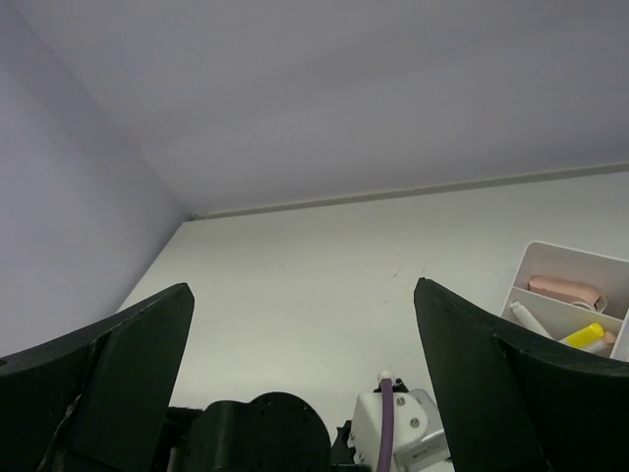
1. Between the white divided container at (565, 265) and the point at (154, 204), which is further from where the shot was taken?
The point at (154, 204).
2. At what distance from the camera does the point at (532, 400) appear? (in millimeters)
About 69 millimeters.
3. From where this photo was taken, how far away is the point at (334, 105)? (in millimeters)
About 706 millimeters.
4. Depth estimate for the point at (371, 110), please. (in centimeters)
About 69.0 centimeters.
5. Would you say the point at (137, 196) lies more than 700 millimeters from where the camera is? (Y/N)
Y.
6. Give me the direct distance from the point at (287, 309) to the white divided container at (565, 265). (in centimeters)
About 41.1 centimeters.
